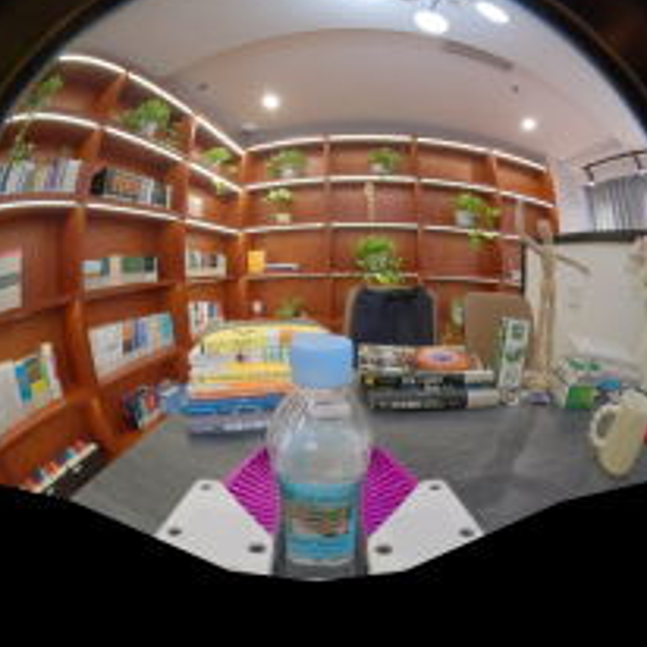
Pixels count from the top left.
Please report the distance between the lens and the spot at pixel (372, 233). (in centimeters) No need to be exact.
233 cm
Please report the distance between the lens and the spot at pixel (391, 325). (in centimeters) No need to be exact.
101 cm
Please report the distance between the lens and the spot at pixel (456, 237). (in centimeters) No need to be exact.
219 cm
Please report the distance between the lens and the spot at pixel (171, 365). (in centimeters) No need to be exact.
181 cm
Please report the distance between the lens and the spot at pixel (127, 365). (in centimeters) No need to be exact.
127 cm
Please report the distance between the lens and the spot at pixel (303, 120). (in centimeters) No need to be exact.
196 cm
